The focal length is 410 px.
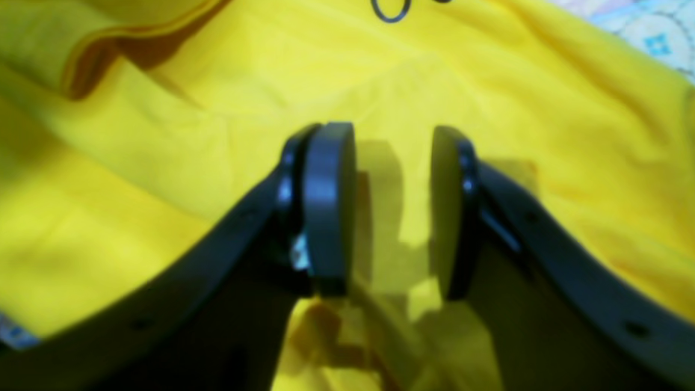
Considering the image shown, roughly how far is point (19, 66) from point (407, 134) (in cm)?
13.8

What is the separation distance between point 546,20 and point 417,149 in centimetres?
7.4

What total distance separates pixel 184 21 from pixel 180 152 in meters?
0.061

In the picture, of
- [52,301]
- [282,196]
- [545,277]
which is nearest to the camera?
[545,277]

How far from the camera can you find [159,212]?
147mm

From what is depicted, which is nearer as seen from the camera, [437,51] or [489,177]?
[489,177]

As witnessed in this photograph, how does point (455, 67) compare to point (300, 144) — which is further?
point (455, 67)

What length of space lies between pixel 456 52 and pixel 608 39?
0.060m

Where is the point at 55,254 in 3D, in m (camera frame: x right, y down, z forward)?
(-0.094, 0.019, 0.143)

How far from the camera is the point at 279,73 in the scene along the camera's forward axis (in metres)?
0.171

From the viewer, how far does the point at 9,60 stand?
149 millimetres

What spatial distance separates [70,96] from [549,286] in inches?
6.33

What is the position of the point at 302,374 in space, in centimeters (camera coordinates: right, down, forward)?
(-1.7, 6.8, 16.2)

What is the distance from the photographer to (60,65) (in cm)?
14.8

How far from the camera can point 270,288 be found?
0.286ft

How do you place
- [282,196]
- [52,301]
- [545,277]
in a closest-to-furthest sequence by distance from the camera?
1. [545,277]
2. [282,196]
3. [52,301]

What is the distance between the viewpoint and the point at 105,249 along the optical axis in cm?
14.4

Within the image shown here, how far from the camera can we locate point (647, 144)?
0.147 meters

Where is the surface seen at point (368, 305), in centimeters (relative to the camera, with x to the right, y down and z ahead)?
(0.8, 4.0, 15.3)

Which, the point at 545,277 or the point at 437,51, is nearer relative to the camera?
the point at 545,277

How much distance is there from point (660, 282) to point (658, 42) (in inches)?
4.45

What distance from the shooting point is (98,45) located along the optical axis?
15.6cm

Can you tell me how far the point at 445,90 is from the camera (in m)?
0.165
